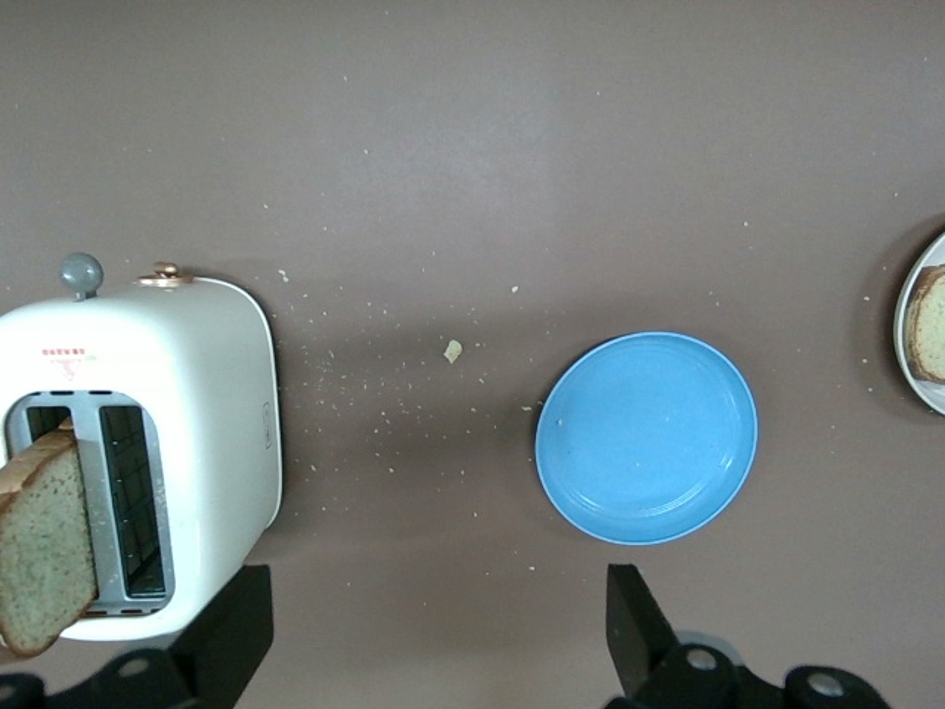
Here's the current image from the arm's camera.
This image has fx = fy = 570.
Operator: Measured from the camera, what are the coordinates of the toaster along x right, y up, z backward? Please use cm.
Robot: (-18.6, -0.3, -33.2)
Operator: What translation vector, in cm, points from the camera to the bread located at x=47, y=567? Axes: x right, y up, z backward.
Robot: (-24.2, -11.7, -32.0)
